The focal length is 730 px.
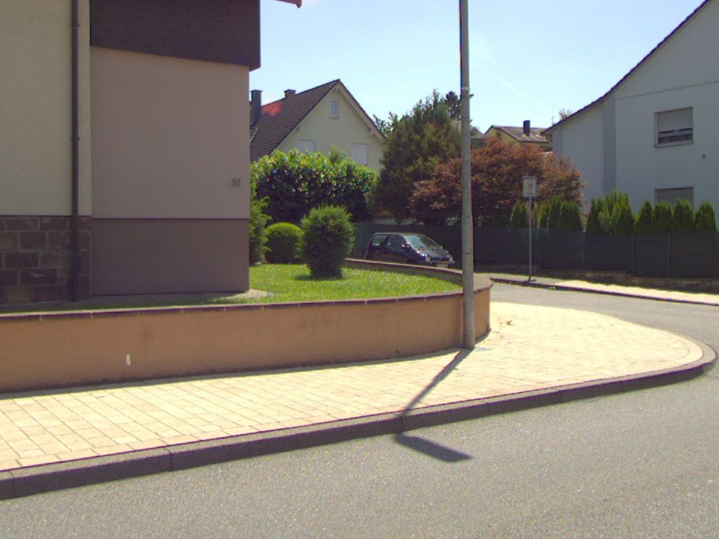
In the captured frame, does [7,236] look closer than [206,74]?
Yes

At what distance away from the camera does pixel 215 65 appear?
37.4 feet

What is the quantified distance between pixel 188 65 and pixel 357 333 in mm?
5350

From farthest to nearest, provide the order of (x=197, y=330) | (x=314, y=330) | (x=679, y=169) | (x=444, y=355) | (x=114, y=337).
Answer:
1. (x=679, y=169)
2. (x=444, y=355)
3. (x=314, y=330)
4. (x=197, y=330)
5. (x=114, y=337)

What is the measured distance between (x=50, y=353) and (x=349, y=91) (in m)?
43.7

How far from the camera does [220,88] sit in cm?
1150

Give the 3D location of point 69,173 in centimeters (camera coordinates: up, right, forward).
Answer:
(127, -397, 955)

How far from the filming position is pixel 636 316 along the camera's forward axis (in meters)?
14.2

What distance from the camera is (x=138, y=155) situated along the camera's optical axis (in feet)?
35.0

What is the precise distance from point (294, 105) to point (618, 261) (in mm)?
28679

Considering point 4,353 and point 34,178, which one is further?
point 34,178

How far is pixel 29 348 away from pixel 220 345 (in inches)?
74.1

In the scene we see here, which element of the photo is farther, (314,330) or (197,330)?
(314,330)

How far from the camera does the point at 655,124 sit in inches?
1230

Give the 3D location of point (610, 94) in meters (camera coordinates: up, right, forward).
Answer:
(7.09, 10.33, 32.51)

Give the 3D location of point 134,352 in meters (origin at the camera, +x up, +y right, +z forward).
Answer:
(-0.75, -2.09, 6.63)

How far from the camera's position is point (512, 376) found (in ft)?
24.6

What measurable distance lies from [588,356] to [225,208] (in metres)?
5.75

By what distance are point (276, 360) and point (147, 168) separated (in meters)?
4.56

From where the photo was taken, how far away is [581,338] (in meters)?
10.4

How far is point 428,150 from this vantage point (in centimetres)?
3147

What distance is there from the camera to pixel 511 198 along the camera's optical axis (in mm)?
26605

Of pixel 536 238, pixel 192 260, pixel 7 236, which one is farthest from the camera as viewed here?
pixel 536 238
